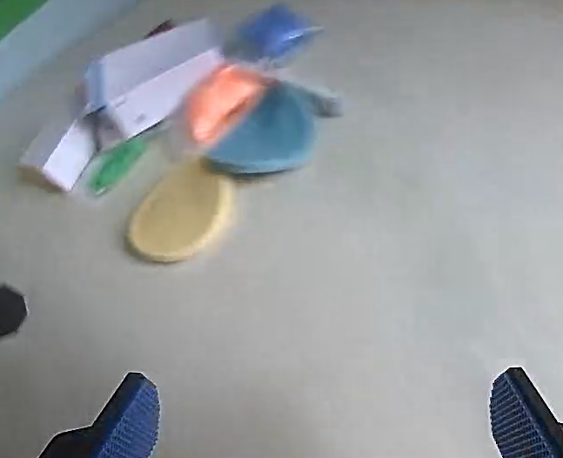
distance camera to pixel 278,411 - 24 cm.
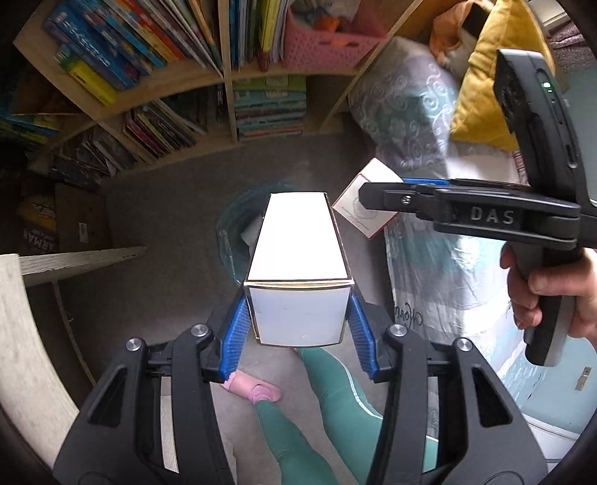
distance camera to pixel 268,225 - 14 cm.
